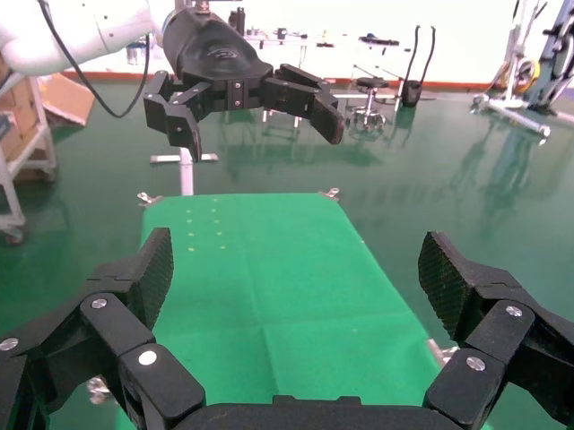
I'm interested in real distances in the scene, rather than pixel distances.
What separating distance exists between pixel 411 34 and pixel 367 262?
161.87 inches

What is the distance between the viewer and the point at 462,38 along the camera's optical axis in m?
4.523

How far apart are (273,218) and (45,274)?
50.31 inches

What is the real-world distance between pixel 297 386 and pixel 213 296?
0.314m

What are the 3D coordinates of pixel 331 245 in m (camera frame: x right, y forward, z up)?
(0.129, 1.149, -0.091)

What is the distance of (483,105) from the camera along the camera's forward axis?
4305 millimetres

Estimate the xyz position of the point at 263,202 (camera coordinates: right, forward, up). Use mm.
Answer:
(-84, 1360, 45)

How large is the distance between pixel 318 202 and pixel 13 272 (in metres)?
1.535

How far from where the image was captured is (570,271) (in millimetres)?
2088

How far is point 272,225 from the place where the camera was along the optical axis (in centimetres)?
123.4

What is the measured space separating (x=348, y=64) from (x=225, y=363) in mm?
4165

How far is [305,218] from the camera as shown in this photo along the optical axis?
50.15 inches

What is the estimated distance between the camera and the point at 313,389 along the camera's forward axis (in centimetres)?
74.9

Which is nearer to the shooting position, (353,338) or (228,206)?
(353,338)

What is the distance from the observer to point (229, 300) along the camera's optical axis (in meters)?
0.947

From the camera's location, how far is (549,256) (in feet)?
7.187

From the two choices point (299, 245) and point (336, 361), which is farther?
point (299, 245)

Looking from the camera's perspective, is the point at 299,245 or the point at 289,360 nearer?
the point at 289,360

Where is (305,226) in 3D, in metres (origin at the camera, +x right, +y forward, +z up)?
(0.057, 1.239, -0.036)

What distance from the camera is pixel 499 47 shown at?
4644 millimetres

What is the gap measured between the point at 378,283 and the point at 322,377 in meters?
0.330
